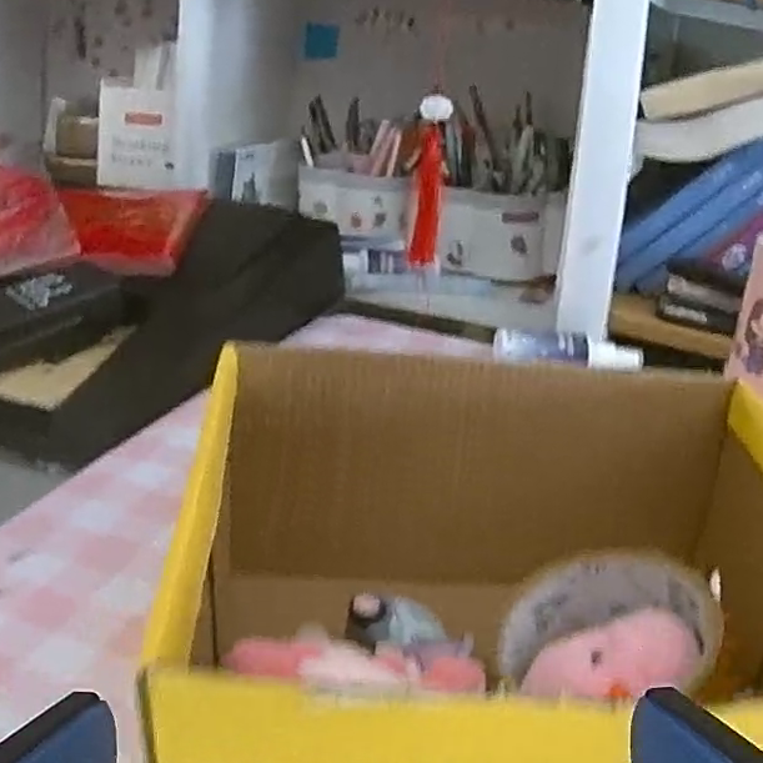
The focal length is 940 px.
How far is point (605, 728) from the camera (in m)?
0.221
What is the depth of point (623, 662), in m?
0.329
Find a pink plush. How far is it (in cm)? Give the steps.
Pixel: (647, 651)
Endpoints: (521, 686), (697, 637)
Apparent size = sqrt((697 - 521)^2 + (686 - 637)^2) = 183 px
True size ≈ 6.9 cm
Distance = focal length * true size / apparent size = 940 * 6.9 / 183 = 35.4 cm
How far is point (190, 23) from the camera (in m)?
0.815
